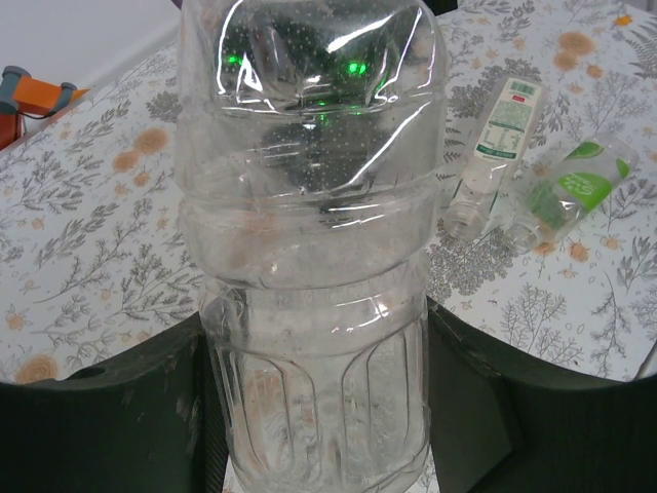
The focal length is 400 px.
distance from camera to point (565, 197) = 39 cm.
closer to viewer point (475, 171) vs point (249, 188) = Point (249, 188).
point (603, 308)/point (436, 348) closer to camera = Point (436, 348).
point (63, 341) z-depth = 41 cm.
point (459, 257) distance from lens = 43 cm.
